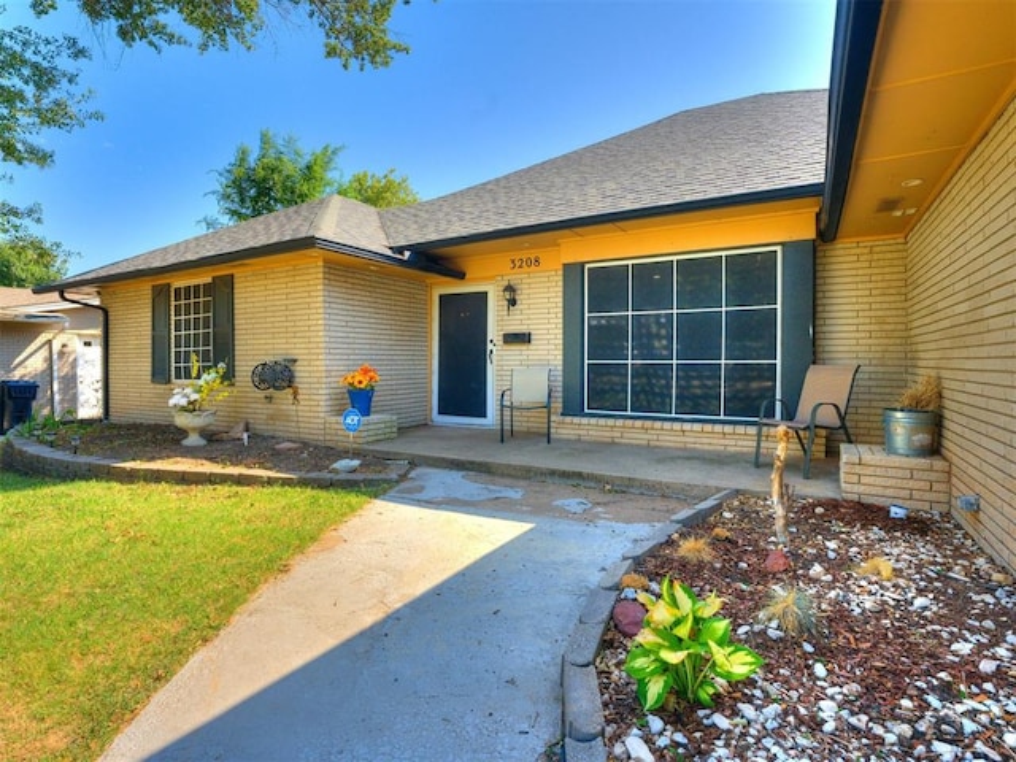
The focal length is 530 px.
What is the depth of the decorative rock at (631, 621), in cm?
223.8
